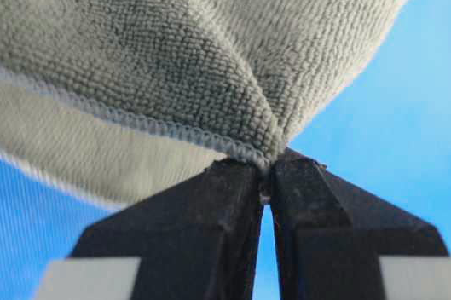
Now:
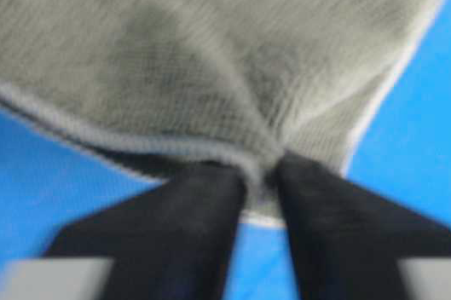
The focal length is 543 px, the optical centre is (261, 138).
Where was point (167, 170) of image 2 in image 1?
moved
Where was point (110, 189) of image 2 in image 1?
[74, 223]
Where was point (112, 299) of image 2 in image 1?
on the gripper
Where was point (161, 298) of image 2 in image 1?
on the gripper
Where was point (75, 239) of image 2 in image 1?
on the gripper
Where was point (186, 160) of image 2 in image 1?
moved
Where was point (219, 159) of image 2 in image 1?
moved
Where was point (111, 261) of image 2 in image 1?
on the gripper
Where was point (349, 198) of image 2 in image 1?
on the gripper
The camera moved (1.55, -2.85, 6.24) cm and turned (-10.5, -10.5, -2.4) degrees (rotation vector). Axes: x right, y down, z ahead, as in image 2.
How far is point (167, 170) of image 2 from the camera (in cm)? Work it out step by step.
Match in image 1: it moved, so can't triangulate
Estimated depth ≈ 16.0 cm
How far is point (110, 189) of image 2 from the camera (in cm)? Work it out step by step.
Match in image 1: (74, 223)
Lens distortion: small
Corrected for the turn = (74, 223) rotated by (10.5, 10.5, 2.4) degrees = (180, 116)
Disparity in y = 116 − 189 = -73 px
Pixels from centre = 116 − 138 = -22 px
Depth = (focal length × move down − pixels from centre × move ahead) ÷ disparity = (543 × (-2.85) − (-22) × 6.24) ÷ (-73) = (-1547.55 − (-137.28)) ÷ (-73) = -1410.27 ÷ (-73) = 19.3 cm
